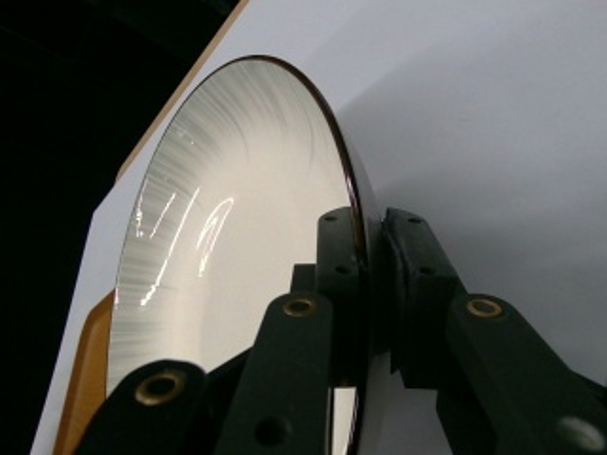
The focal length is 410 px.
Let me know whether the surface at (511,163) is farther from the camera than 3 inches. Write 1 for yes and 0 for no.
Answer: 1
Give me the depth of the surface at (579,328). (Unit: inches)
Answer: Roughly 4.0 inches.
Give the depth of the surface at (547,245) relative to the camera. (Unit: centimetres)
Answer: It's roughly 11.4 centimetres from the lens.
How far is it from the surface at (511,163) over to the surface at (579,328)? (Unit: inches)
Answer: I get 2.2 inches.
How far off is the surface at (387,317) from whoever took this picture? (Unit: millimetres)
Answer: Somewhere near 83 millimetres.
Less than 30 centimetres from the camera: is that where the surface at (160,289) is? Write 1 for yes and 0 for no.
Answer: 1
